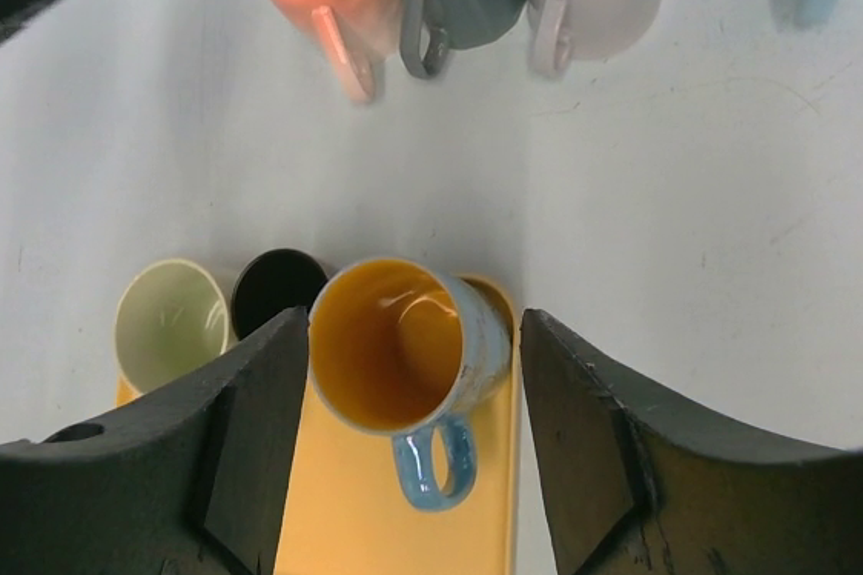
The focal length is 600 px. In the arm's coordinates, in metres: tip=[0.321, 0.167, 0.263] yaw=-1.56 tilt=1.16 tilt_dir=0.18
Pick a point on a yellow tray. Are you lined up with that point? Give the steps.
Yellow tray: at (358, 557)
Going straight down, the gripper lands at: (558, 369)
Gap right in the image ≈ -0.134 m
Gap up in the image ≈ -0.119 m
Image right, in the arm's axes = (cos(yaw), sin(yaw)) = (cos(-1.56), sin(-1.56)) = (0.011, -1.000)
Image up, in the arm's axes = (-sin(yaw), cos(yaw)) = (1.000, 0.011)
Move = gap right × image right + gap up × image up = -0.134 × (0.011, -1.000) + (-0.119) × (1.000, 0.011) = (-0.120, 0.133) m
Goal = tip + move = (0.321, 0.167) + (-0.120, 0.133) = (0.201, 0.300) m
Length of the move = √((-0.120)² + 0.133²) = 0.179 m
Lined up (within 0.02 m)? 0.179 ≥ 0.02, so no
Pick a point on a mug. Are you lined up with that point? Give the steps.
Mug: at (409, 346)
Going straight down, the gripper lands at: (558, 369)
Gap right in the image ≈ -0.092 m
Gap up in the image ≈ 0.016 m
Image right, in the arm's axes = (cos(yaw), sin(yaw)) = (cos(-1.56), sin(-1.56)) = (0.011, -1.000)
Image up, in the arm's axes = (-sin(yaw), cos(yaw)) = (1.000, 0.011)
Move = gap right × image right + gap up × image up = -0.092 × (0.011, -1.000) + 0.016 × (1.000, 0.011) = (0.015, 0.092) m
Goal = tip + move = (0.321, 0.167) + (0.015, 0.092) = (0.336, 0.259) m
Length of the move = √(0.015² + 0.092²) = 0.093 m
Lined up (within 0.02 m)? 0.093 ≥ 0.02, so no
